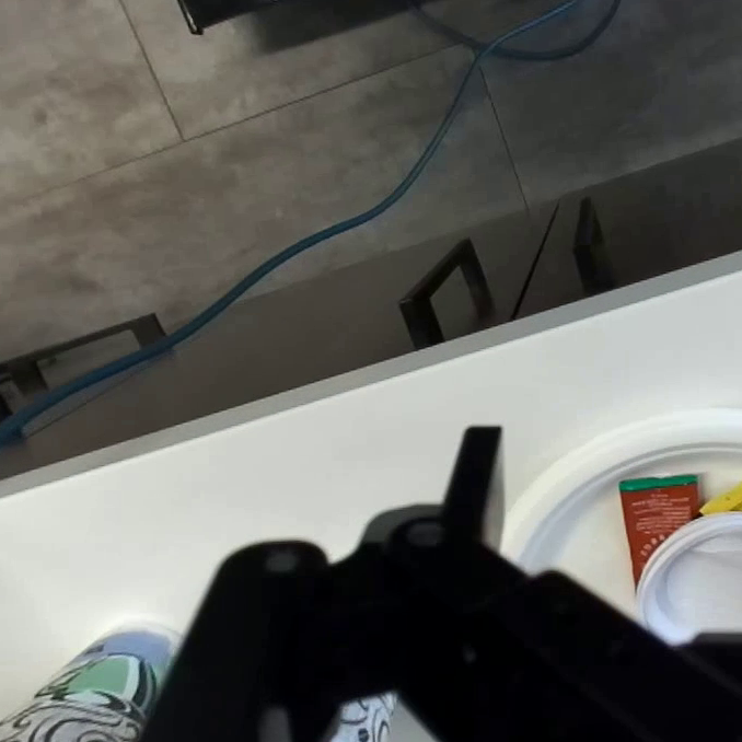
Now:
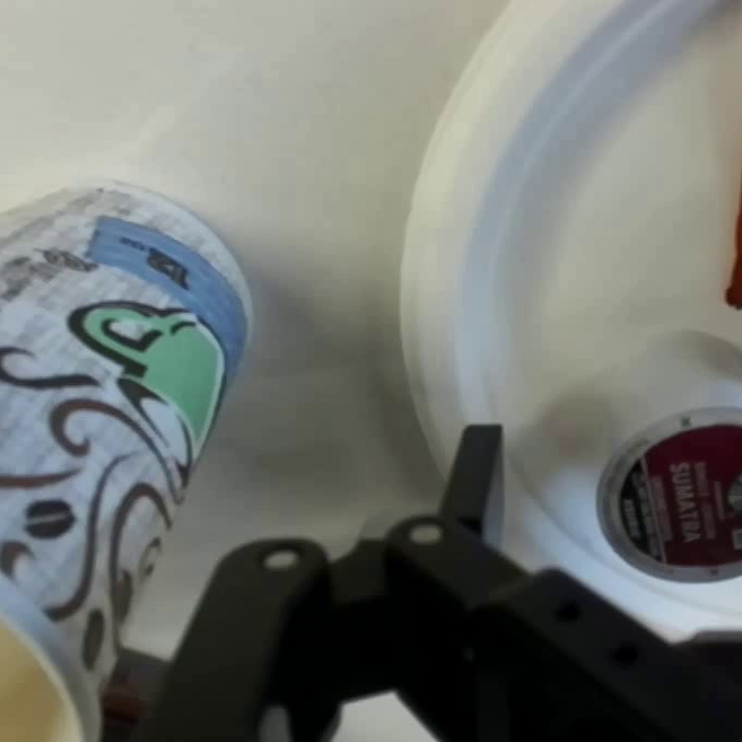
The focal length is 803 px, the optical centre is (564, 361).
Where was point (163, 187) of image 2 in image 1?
hidden
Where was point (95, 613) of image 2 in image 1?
out of view
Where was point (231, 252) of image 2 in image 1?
hidden
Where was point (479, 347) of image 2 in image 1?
hidden
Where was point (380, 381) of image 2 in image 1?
hidden
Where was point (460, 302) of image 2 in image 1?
hidden
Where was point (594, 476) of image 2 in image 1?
hidden
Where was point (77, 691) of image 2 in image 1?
out of view
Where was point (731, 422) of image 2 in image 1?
hidden
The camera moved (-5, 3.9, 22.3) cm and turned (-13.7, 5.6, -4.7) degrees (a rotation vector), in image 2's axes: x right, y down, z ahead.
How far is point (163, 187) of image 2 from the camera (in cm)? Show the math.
Same point in image 1: hidden, so can't triangulate
Estimated depth ≈ 18.0 cm
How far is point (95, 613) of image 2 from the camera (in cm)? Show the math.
Same point in image 1: out of view, so can't triangulate
Estimated depth ≈ 11.2 cm
